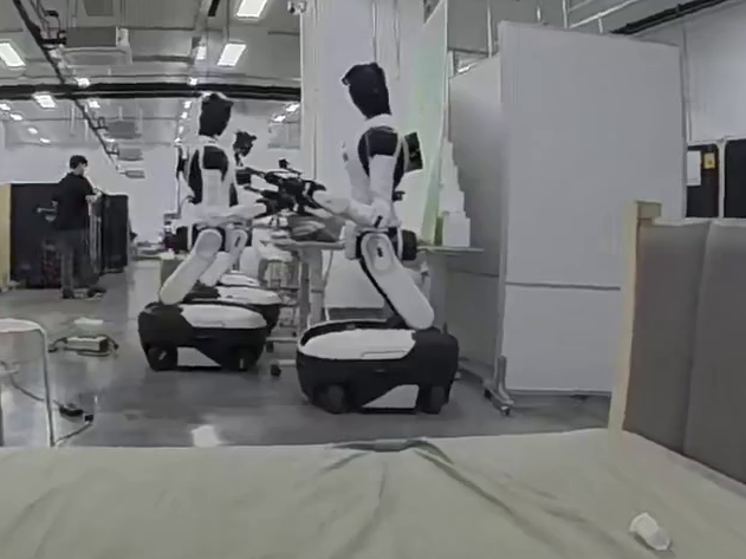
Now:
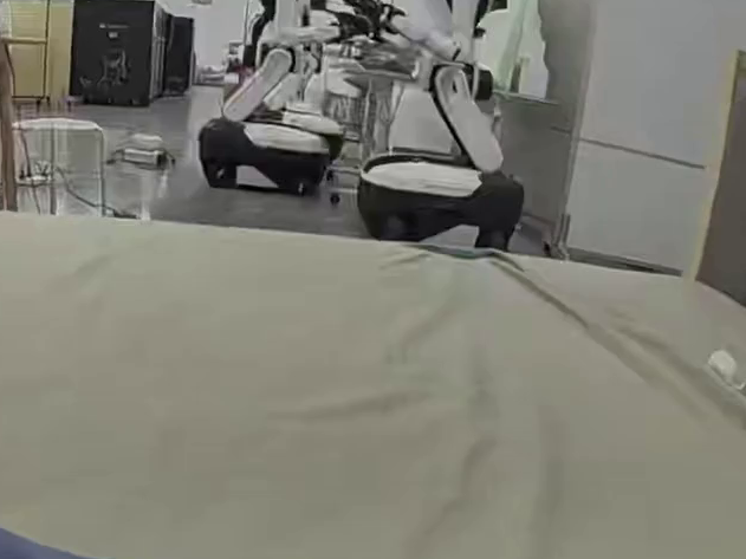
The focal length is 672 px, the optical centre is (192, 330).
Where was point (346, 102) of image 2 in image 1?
[281, 267]
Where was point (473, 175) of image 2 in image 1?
[406, 335]
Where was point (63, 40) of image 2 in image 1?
[2, 225]
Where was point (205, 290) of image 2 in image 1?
[140, 528]
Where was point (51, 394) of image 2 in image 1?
out of view
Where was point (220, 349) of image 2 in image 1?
out of view
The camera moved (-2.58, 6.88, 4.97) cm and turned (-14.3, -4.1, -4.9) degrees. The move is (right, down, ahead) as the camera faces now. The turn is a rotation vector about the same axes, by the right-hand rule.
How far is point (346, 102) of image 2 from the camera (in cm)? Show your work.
Same point in image 1: (281, 267)
Lens distortion: too large to triangulate
Depth by eye ≈ 398.1 cm
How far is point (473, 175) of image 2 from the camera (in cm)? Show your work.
Same point in image 1: (406, 335)
Lens distortion: too large to triangulate
Depth by eye ≈ 261.2 cm
